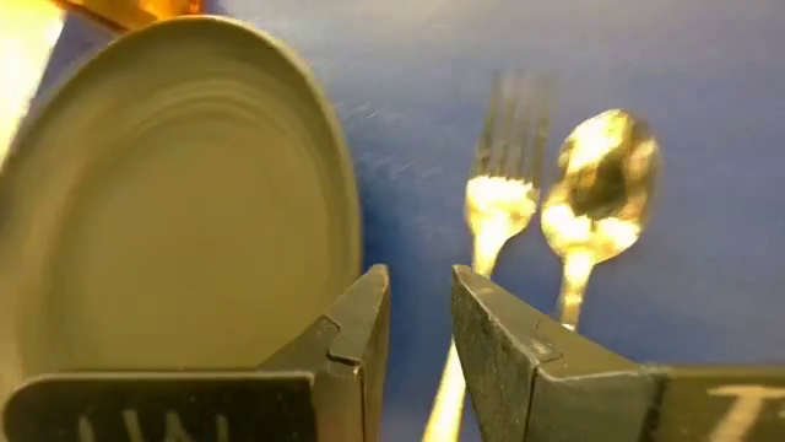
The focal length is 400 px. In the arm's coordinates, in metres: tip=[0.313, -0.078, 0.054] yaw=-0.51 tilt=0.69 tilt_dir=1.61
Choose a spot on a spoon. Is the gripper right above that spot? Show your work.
Spoon: pixel (602, 184)
Where the gripper would land: (478, 296)
Offset right in the picture ≈ 0.051 m
Offset up in the picture ≈ 0.042 m
Picture right, in the arm's axes = (cos(yaw), sin(yaw)) = (cos(-0.51), sin(-0.51)) = (0.873, -0.488)
Picture up, in the arm's axes = (-sin(yaw), cos(yaw)) = (0.488, 0.873)
Move = offset right * picture right + offset up * picture up = 0.051 * (0.873, -0.488) + 0.042 * (0.488, 0.873) = (0.065, 0.012) m
Goal = tip + move = (0.313, -0.078) + (0.065, 0.012) = (0.378, -0.066) m
Distance to move = sqrt(0.065^2 + 0.012^2) = 0.066 m
Lined up (within 0.02 m)? 0.066 >= 0.02, so no
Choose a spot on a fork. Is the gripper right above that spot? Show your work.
Fork: pixel (503, 184)
Where the gripper would land: (478, 296)
Offset right in the picture ≈ 0.013 m
Offset up in the picture ≈ 0.047 m
Picture right, in the arm's axes = (cos(yaw), sin(yaw)) = (cos(-0.51), sin(-0.51)) = (0.873, -0.488)
Picture up, in the arm's axes = (-sin(yaw), cos(yaw)) = (0.488, 0.873)
Move = offset right * picture right + offset up * picture up = 0.013 * (0.873, -0.488) + 0.047 * (0.488, 0.873) = (0.034, 0.035) m
Goal = tip + move = (0.313, -0.078) + (0.034, 0.035) = (0.347, -0.043) m
Distance to move = sqrt(0.034^2 + 0.035^2) = 0.049 m
Lined up (within 0.02 m)? 0.049 >= 0.02, so no
